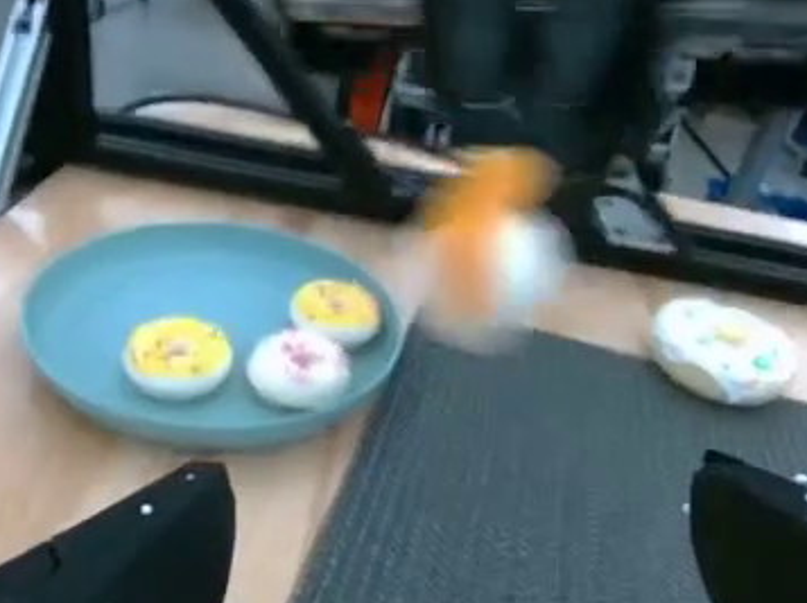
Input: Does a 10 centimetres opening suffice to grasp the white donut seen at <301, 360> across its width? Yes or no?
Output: yes
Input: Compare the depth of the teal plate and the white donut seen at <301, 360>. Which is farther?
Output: the teal plate
